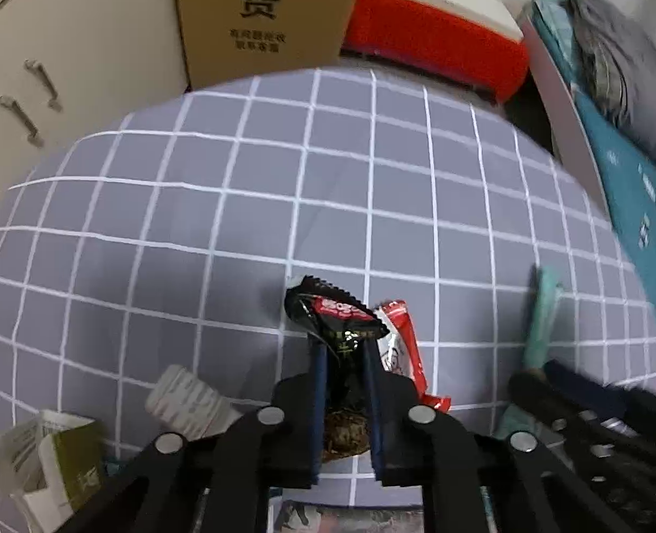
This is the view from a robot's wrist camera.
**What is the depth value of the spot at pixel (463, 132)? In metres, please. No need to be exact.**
0.20 metres, roughly.

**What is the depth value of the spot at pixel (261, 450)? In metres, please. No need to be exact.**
0.07 metres, roughly.

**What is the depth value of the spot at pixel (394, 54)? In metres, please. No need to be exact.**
1.06 metres, roughly.

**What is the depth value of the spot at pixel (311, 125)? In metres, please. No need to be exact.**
0.18 metres, roughly.

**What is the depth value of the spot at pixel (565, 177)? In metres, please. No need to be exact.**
0.21 metres, roughly.

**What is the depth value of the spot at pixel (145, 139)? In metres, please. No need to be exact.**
0.16 metres, roughly.

